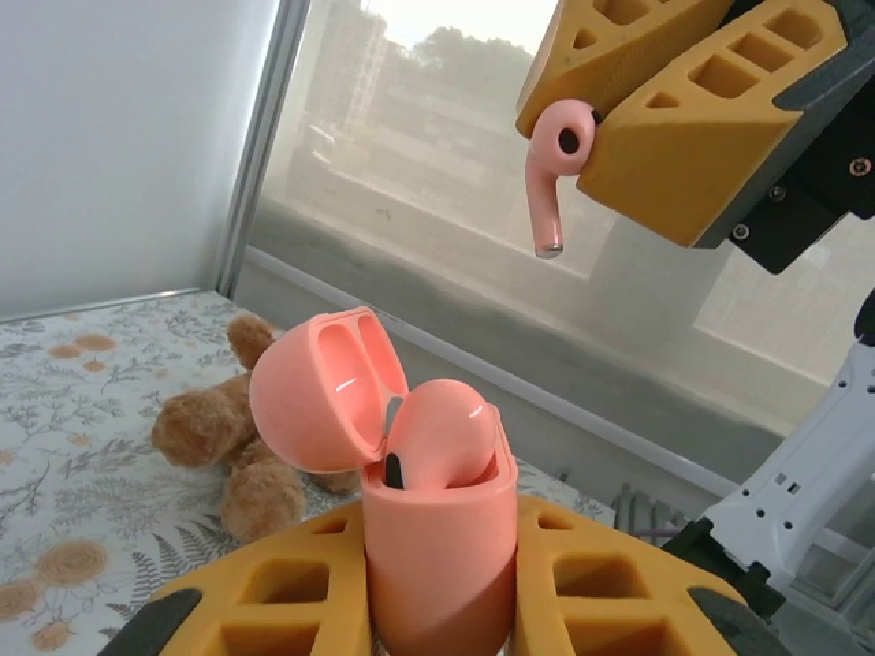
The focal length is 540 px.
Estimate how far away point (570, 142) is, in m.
0.104
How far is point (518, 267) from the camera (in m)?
0.817
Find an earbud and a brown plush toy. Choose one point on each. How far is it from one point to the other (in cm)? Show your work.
Earbud: at (563, 135), depth ≈ 10.4 cm
Brown plush toy: at (205, 427), depth ≈ 40.2 cm
Difference across the image ≈ 22.5 cm
Depth difference = 40.2 − 10.4 = 29.8 cm
Straight-line distance = √(difference across the image² + depth difference²) = √(22.5² + 29.8²) = 37.3 cm
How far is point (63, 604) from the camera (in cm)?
34.7
